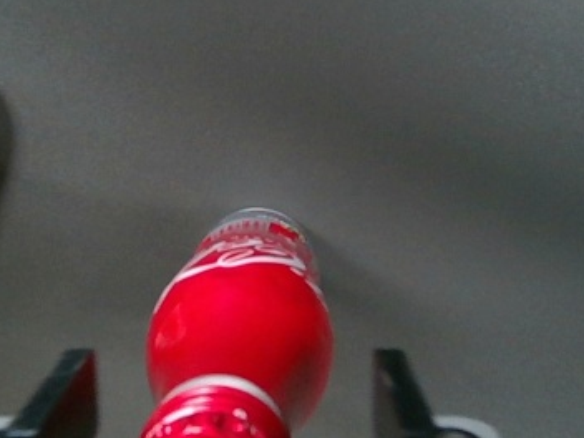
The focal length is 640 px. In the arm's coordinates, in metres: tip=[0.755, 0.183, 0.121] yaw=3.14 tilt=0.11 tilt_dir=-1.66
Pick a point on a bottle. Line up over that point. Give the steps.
Bottle: at (233, 394)
Where the gripper would land: (226, 372)
Error right in the image ≈ 0.004 m
Error up in the image ≈ 0.012 m, ignoring height (the point only appears below the landing spot because of the viewpoint)
Image right, in the arm's axes = (cos(yaw), sin(yaw)) = (cos(3.14), sin(3.14)) = (-1.000, 0.002)
Image up, in the arm's axes = (-sin(yaw), cos(yaw)) = (-0.002, -1.000)
Move = error right · image right + error up · image up = 0.004 · (-1.000, 0.002) + 0.012 · (-0.002, -1.000) = (-0.004, -0.012) m
Goal = tip + move = (0.755, 0.183) + (-0.004, -0.012) = (0.751, 0.171) m
Distance to move = √((-0.004)² + (-0.012)²) = 0.013 m
Lined up before the move (within 0.02 m)? 0.013 < 0.02, so yes
